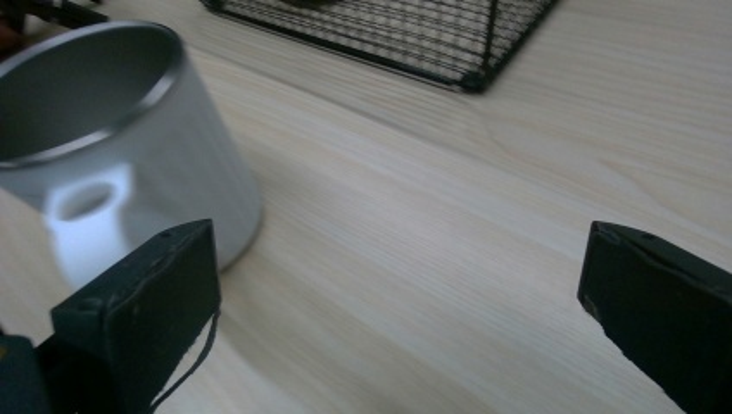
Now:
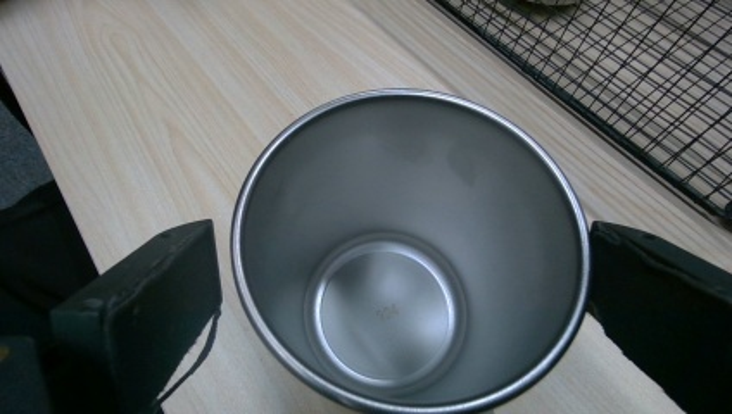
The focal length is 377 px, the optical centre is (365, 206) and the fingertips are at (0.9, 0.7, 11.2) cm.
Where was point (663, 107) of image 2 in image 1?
[409, 30]
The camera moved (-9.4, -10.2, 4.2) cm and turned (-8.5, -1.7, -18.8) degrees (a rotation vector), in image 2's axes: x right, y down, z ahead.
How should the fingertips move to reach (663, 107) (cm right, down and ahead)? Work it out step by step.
Same point in image 1: (409, 30)
Lens distortion: small
With the camera's turn undone = (409, 30) rotated by (8.5, 1.7, 18.8) degrees = (493, -16)
Disparity in x = 493 - 663 = -170 px
Pixels from centre = 493 - 365 = 128 px
Depth = (focal length * move right - pixels from centre * move ahead) / disparity = (377 * (-9.4) - 128 * 4.2) / (-170) = (-3543.8 - 537.6) / (-170) = -4081.4 / (-170) = 24.0 cm
Right of the camera ≈ 19.2 cm
Down from the camera ≈ -6.4 cm
Offset = (right, down, depth) - fingertips = (19.2, -6.4, 24.0) - (0.9, 0.7, 11.2) = (18.3, -7.1, 12.8) cm
Between the fingers? no
